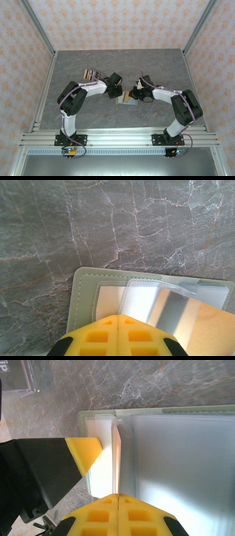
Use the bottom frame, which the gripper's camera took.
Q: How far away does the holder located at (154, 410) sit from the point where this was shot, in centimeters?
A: 9.8
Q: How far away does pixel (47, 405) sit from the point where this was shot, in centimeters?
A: 21.9
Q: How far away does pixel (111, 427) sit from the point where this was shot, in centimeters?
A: 12.8
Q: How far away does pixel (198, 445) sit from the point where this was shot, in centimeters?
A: 8.6
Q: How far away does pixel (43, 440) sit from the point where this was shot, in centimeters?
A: 10.6
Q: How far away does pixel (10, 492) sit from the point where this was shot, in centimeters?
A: 10.3
